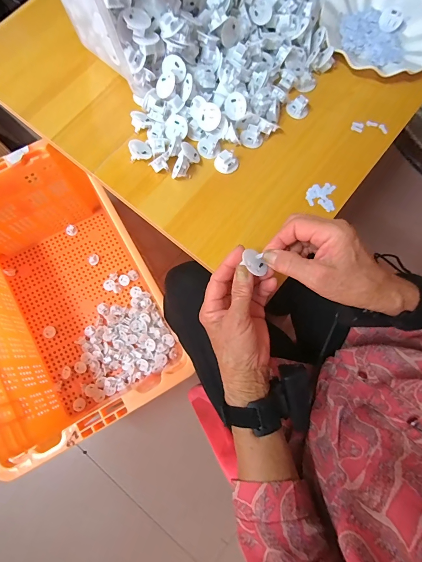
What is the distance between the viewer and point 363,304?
299mm

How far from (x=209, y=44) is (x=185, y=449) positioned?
2.794 feet

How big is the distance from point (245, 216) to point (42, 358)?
0.71 metres

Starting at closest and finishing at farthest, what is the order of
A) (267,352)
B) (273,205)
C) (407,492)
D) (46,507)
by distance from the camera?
(407,492) → (267,352) → (273,205) → (46,507)

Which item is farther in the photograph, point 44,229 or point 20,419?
point 44,229

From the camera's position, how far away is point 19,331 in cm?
77.0

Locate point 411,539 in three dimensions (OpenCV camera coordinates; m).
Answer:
(0.131, 0.171, 0.204)

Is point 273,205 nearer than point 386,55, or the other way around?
point 273,205

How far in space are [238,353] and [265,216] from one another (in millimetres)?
206

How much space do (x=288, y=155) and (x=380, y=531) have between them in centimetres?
42.6

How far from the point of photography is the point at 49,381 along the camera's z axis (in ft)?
2.57

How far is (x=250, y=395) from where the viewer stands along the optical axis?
316 millimetres

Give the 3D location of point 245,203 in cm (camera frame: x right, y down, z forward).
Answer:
(4.6, -10.8, 42.7)

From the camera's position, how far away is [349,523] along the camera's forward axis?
0.746ft

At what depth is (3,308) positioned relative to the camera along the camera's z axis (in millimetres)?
764

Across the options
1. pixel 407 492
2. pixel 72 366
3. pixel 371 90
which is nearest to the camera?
pixel 407 492

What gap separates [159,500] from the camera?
76.0 cm

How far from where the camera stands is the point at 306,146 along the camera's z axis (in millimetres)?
454

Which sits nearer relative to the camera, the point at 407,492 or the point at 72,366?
the point at 407,492

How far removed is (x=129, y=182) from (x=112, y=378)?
1.875ft

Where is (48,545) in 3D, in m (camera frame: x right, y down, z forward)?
(-0.580, 0.941, 1.007)

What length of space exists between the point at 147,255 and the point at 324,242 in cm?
67.8

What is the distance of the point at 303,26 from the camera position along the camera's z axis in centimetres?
45.5
